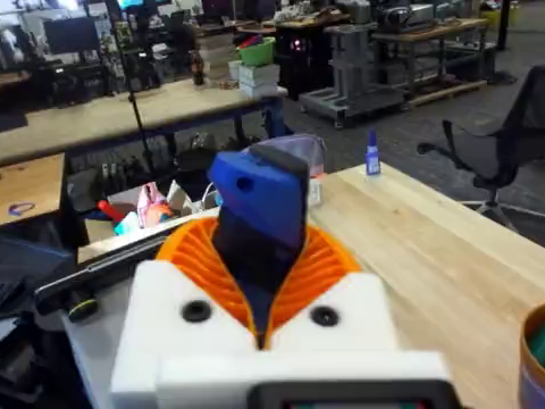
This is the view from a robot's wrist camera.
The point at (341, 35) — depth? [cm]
369.6 centimeters.
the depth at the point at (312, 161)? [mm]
Roughly 912 millimeters from the viewpoint.
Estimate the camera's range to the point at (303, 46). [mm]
About 4607 millimeters from the camera.
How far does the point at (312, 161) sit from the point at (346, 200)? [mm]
Roughly 119 millimeters.
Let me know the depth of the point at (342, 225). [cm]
85.3 centimeters, roughly.
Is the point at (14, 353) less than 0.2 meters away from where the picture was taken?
no
